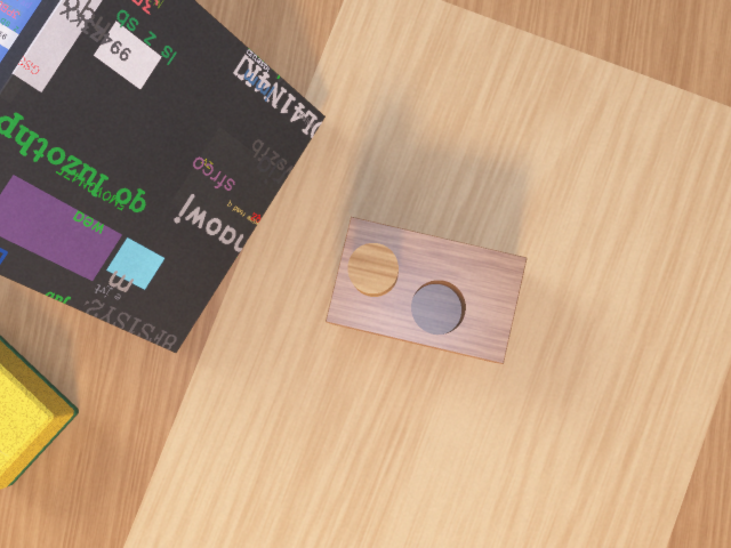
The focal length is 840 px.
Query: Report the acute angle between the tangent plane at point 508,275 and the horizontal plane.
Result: 0 degrees
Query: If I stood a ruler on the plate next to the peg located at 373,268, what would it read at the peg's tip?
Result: 2.6 cm
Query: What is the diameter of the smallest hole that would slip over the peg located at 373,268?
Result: 2.4 cm
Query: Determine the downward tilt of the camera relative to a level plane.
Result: 85 degrees
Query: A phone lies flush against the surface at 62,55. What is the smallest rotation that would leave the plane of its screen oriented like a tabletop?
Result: 51 degrees
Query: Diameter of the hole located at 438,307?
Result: 2.7 cm
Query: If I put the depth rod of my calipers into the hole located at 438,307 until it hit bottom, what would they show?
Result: 2.7 cm
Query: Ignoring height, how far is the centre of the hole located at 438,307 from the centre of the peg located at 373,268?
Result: 3.6 cm
